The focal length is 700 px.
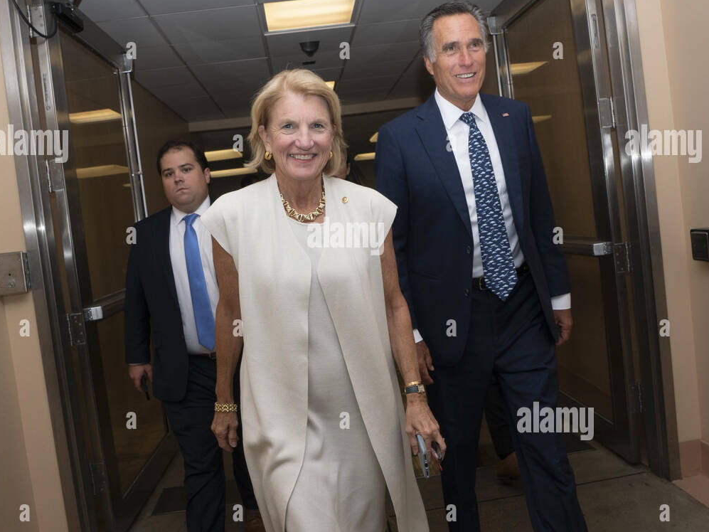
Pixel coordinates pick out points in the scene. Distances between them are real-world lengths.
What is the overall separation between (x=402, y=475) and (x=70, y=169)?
2.06 metres

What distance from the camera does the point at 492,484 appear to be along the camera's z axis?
3.39 metres

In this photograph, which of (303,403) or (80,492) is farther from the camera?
(80,492)

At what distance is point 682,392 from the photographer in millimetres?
3163

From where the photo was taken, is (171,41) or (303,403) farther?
(171,41)

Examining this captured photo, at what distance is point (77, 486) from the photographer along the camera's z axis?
2.92 metres

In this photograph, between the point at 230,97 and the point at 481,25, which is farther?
the point at 230,97

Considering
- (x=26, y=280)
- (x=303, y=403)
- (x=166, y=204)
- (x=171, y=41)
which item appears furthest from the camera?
(x=166, y=204)

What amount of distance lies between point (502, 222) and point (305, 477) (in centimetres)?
104

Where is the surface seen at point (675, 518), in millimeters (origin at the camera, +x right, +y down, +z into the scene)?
(1248, 984, 2751)

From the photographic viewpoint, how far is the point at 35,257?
283 cm

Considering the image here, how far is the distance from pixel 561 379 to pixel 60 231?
10.2ft

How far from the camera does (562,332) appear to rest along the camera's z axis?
2.41 m

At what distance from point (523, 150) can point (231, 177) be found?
1173 cm

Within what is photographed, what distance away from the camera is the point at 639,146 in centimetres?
307

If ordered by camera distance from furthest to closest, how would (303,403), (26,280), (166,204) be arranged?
1. (166,204)
2. (26,280)
3. (303,403)

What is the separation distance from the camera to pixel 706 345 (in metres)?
3.06

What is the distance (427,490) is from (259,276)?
215cm

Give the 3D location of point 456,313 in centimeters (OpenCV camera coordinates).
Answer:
(32, 15, 222)

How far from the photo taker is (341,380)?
5.72 feet

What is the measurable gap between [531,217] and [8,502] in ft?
7.35

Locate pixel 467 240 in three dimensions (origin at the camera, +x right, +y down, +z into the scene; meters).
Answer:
(0.35, -0.08, 2.22)

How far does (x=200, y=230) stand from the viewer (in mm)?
2765
